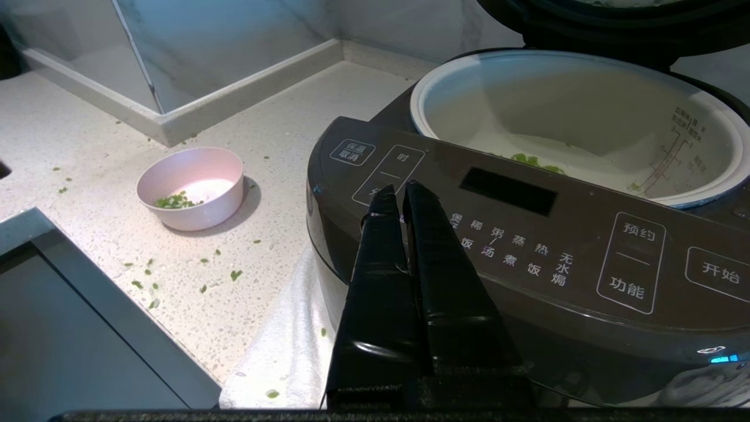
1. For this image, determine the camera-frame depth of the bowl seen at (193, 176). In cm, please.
Its depth is about 48.8 cm.
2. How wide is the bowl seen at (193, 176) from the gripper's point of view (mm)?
It's about 115 mm across.
